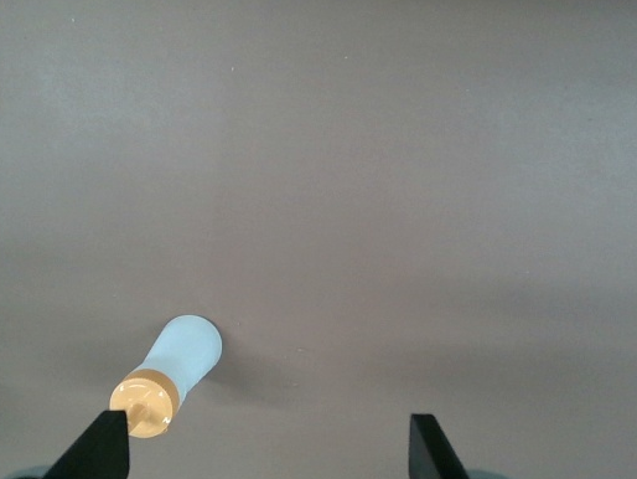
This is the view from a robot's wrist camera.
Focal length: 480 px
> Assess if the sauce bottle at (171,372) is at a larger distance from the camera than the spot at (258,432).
no
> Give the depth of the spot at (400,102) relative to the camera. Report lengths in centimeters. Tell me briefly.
The z-distance from the camera to the spot at (400,102) is 49.9 cm.
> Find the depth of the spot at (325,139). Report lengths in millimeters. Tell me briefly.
From where the picture was taken, the spot at (325,139) is about 505 mm away.
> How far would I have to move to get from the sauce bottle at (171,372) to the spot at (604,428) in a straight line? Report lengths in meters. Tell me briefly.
The distance of the sauce bottle at (171,372) from the spot at (604,428) is about 0.481 m.
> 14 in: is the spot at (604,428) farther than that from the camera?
yes
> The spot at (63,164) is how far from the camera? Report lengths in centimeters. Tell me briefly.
The spot at (63,164) has a depth from the camera of 51.1 cm.
